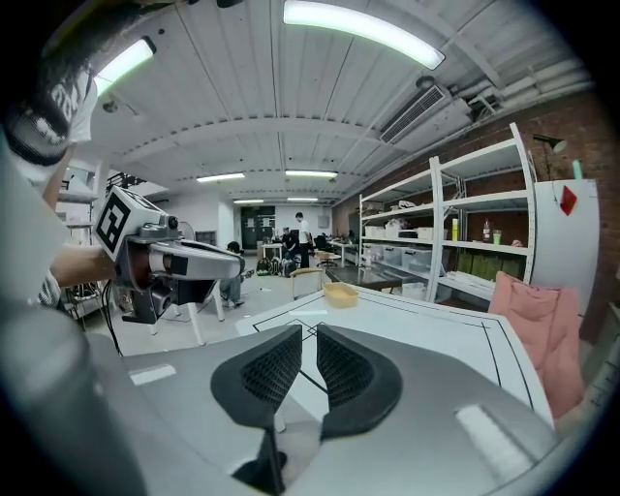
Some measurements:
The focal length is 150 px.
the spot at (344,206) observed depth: 5.61 m
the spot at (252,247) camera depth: 5.51 m
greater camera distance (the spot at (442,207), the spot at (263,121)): the spot at (263,121)
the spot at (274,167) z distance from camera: 3.62 m
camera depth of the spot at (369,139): 2.03 m
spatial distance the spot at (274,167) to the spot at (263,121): 1.87 m
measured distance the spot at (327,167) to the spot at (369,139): 1.78 m
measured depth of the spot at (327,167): 3.69 m
